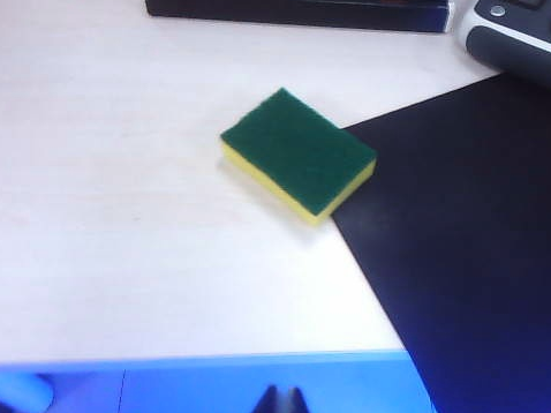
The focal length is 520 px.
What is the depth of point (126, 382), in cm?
103.3
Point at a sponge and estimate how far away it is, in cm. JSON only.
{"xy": [310, 162], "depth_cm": 39.3}
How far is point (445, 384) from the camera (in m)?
0.344
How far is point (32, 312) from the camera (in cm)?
34.4
